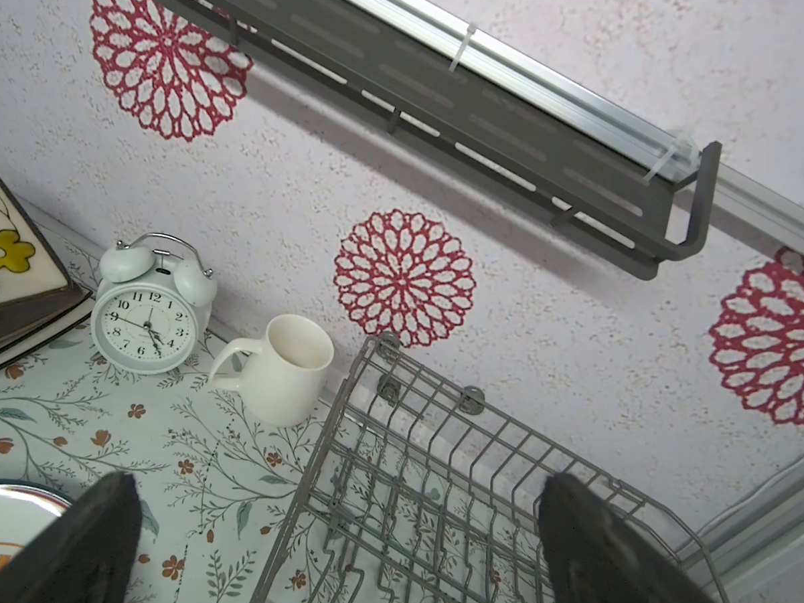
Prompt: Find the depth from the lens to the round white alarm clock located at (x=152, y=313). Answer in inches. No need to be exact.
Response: 18 in

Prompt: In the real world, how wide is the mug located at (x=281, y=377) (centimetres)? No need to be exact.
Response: 11 cm

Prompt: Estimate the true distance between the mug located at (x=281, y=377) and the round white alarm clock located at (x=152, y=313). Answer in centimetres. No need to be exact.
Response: 15 cm

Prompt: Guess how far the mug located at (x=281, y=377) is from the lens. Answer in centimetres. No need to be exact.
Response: 47 cm

